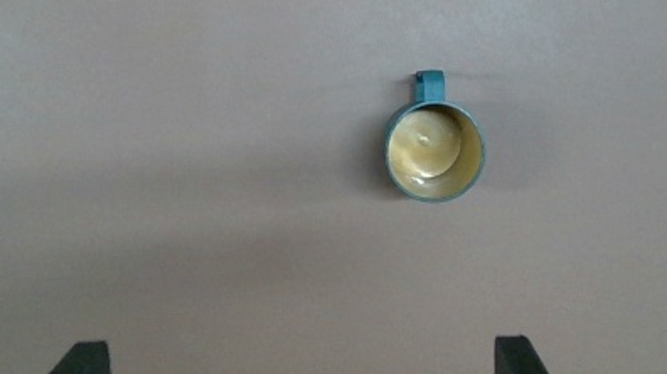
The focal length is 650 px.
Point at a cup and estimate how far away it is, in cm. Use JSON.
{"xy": [433, 137], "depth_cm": 61.8}
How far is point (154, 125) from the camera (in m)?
0.627
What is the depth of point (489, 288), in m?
0.631
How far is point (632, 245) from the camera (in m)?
0.626
